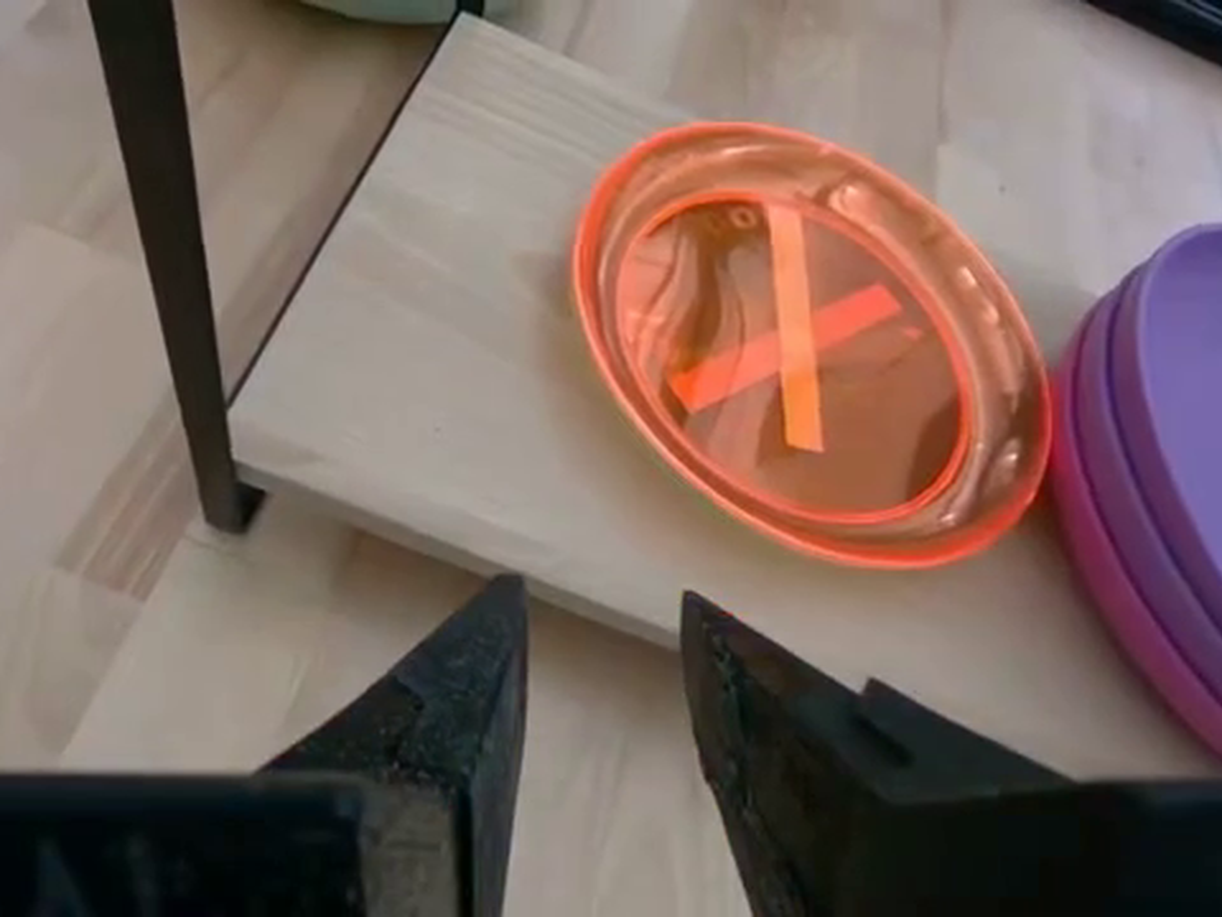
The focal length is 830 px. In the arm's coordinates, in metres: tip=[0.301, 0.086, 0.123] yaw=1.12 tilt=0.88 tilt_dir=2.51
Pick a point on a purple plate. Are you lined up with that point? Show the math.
Purple plate: pixel (1218, 340)
Spot straight below the gripper: (447, 764)
Error right in the picture ≈ 0.257 m
Error up in the picture ≈ 0.141 m
Picture right, in the arm's axes = (cos(yaw), sin(yaw)) = (cos(1.12), sin(1.12)) = (0.436, 0.900)
Picture up, in the arm's axes = (-sin(yaw), cos(yaw)) = (-0.900, 0.436)
Move = error right · picture right + error up · picture up = 0.257 · (0.436, 0.900) + 0.141 · (-0.900, 0.436) = (-0.015, 0.293) m
New position = tip + move = (0.301, 0.086) + (-0.015, 0.293) = (0.286, 0.379) m
Distance to move = √((-0.015)² + 0.293²) = 0.293 m
Lined up (within 0.02 m)? 0.293 ≥ 0.02, so no
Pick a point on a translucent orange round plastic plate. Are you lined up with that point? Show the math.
Translucent orange round plastic plate: pixel (810, 342)
Spot straight below the gripper: (447, 764)
Error right in the picture ≈ 0.102 m
Error up in the picture ≈ 0.122 m
Picture right, in the arm's axes = (cos(yaw), sin(yaw)) = (cos(1.12), sin(1.12)) = (0.436, 0.900)
Picture up, in the arm's axes = (-sin(yaw), cos(yaw)) = (-0.900, 0.436)
Move = error right · picture right + error up · picture up = 0.102 · (0.436, 0.900) + 0.122 · (-0.900, 0.436) = (-0.065, 0.145) m
New position = tip + move = (0.301, 0.086) + (-0.065, 0.145) = (0.236, 0.231) m
Distance to move = √((-0.065)² + 0.145²) = 0.159 m
Lined up (within 0.02 m)? 0.159 ≥ 0.02, so no
